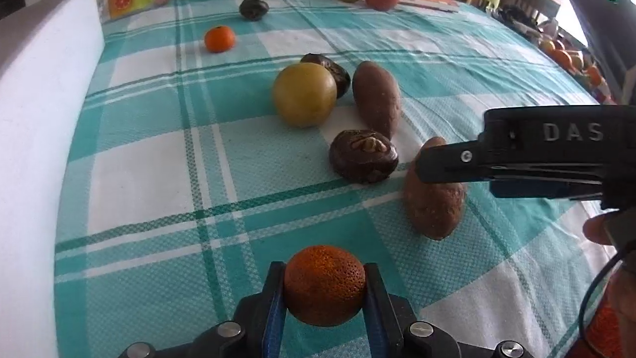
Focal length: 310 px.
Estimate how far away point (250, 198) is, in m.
0.186
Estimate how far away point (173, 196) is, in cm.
17.7
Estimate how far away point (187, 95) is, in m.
0.244
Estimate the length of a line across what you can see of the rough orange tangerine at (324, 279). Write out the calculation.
Actual size ≈ 3.1 cm
Edge pixels: (324, 245), (324, 327)
Apparent size = 327 - 245 = 82 px
